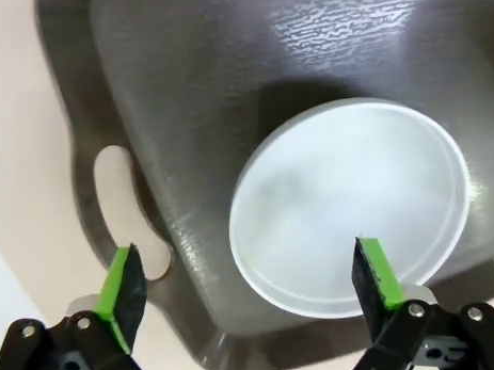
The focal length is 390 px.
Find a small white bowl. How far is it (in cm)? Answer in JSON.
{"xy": [355, 166], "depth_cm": 20.8}
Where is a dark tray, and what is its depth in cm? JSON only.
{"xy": [213, 16], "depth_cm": 18.3}
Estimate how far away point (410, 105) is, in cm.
21.1
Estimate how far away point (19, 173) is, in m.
0.201
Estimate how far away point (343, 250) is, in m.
0.211
